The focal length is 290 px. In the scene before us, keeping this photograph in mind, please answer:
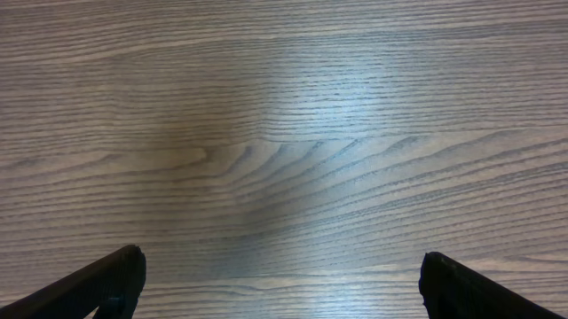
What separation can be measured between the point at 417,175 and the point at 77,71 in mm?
308

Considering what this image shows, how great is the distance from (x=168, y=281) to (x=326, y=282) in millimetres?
146

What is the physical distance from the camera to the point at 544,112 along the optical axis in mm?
255

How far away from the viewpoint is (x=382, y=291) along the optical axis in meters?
0.270

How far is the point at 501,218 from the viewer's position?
26.5 centimetres

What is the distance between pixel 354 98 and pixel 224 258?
184mm

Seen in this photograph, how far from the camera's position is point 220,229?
0.851ft

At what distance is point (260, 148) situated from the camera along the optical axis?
0.828ft

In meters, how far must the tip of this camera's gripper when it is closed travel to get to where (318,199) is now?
0.166

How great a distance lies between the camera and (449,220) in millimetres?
264

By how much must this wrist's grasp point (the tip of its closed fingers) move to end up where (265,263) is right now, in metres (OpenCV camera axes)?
(-0.017, 0.061, 0.169)

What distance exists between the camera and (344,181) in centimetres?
25.7

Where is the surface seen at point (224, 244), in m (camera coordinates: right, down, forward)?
(-0.054, 0.076, 0.261)

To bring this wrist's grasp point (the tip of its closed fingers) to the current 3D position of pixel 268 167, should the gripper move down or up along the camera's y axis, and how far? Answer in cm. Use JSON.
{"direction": "up", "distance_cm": 2.8}

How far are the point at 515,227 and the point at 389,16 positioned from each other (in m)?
0.226

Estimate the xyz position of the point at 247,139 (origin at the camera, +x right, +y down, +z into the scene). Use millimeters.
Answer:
(-33, -18, 251)

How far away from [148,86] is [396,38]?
0.705 feet

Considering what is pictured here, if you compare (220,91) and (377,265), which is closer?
(220,91)

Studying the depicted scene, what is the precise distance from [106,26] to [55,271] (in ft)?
0.730

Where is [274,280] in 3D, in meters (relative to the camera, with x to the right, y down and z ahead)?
(-0.010, 0.111, 0.266)

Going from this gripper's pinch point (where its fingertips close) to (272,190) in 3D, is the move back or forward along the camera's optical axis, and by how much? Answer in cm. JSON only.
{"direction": "forward", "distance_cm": 16.1}

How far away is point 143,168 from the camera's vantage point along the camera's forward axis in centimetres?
25.1

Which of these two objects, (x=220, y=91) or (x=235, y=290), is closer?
(x=220, y=91)

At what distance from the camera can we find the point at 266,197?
0.844 feet

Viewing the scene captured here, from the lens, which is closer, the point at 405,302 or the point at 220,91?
the point at 220,91
